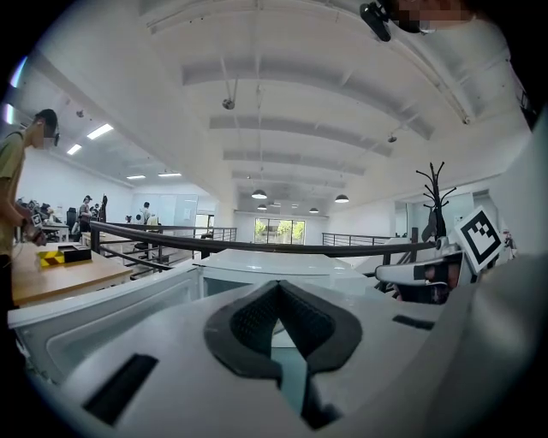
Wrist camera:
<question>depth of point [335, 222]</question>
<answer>6.17 meters</answer>
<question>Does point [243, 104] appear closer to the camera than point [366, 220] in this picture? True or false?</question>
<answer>True</answer>
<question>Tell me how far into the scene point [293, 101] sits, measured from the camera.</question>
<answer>2.24 meters</answer>
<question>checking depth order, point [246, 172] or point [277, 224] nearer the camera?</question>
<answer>Point [246, 172]</answer>
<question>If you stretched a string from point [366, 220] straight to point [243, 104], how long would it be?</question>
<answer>5.90 meters</answer>
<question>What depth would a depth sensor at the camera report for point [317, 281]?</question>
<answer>0.30 meters</answer>
